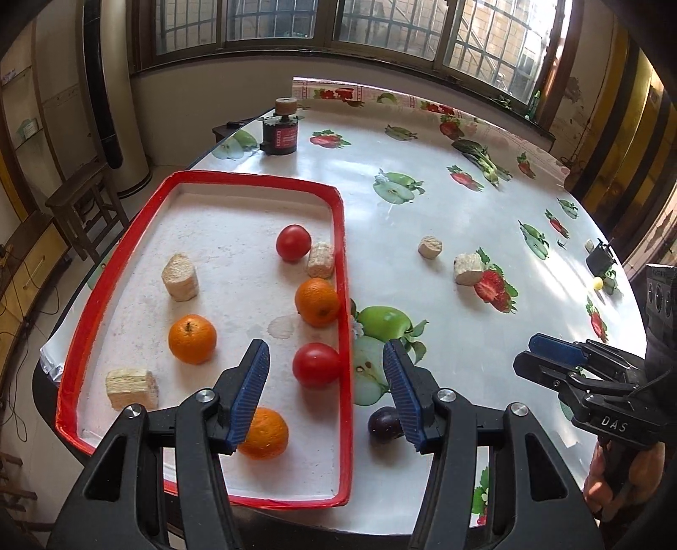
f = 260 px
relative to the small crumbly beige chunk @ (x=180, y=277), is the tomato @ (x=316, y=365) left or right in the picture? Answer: right
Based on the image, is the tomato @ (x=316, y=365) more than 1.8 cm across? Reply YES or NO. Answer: YES
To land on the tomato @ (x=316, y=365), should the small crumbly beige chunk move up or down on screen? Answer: down
